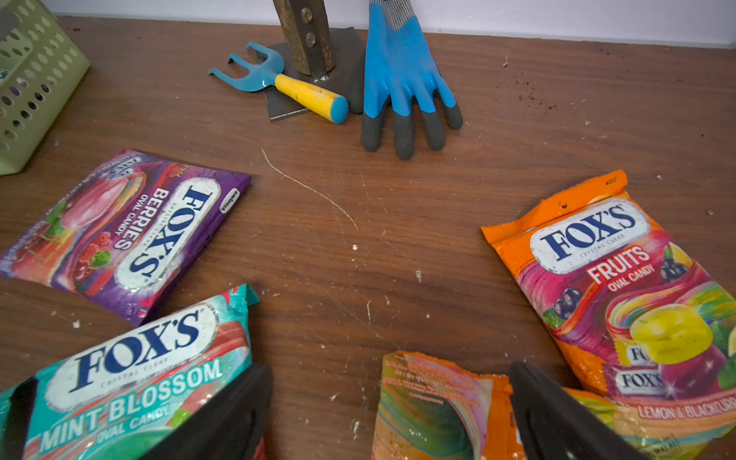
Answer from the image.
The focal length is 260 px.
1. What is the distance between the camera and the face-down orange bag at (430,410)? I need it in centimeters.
Approximately 15 cm.
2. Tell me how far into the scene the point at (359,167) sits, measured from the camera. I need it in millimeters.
About 267 mm from the camera.
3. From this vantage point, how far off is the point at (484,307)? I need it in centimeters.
Depth: 20 cm.
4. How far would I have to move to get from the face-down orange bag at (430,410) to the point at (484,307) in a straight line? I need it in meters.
I'd say 0.08 m.
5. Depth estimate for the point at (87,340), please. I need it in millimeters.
Looks like 197 mm.
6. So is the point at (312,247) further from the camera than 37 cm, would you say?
no
